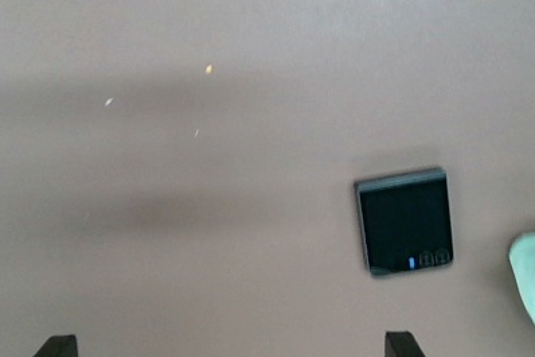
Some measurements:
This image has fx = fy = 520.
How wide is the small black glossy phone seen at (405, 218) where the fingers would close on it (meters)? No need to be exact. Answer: I'd say 0.07 m.
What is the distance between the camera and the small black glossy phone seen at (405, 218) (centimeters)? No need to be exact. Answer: The small black glossy phone seen at (405, 218) sits about 43 cm away.
